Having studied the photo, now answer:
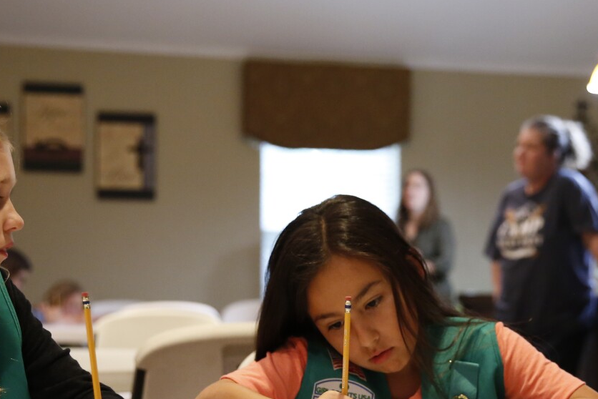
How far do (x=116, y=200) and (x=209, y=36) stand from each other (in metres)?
1.44

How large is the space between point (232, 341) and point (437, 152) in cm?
658

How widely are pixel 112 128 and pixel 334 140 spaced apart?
1.71 meters

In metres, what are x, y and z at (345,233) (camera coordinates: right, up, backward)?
(0.08, -0.05, -1.69)

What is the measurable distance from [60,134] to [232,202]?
1370 millimetres

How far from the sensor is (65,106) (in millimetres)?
8166

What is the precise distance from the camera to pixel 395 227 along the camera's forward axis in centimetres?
181

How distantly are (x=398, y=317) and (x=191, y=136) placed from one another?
6772 mm

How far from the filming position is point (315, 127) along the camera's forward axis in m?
8.43

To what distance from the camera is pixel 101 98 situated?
826 centimetres

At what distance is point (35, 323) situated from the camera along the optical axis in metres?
1.67

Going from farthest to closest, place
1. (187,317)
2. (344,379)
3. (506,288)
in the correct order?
(506,288), (187,317), (344,379)

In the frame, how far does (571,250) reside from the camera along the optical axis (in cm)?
460

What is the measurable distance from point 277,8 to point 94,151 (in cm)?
175

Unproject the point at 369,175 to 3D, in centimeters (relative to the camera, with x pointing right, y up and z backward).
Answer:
(58, 19, -860)

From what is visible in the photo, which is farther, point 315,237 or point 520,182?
point 520,182

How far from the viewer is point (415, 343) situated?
1677 mm

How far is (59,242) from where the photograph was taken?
8.13 metres

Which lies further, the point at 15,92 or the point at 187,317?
the point at 15,92

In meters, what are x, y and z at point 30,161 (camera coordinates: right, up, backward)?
(-1.99, 0.27, -8.13)

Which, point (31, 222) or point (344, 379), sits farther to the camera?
point (31, 222)

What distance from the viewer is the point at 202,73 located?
841cm

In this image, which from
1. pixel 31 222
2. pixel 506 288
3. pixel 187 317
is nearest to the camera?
pixel 187 317
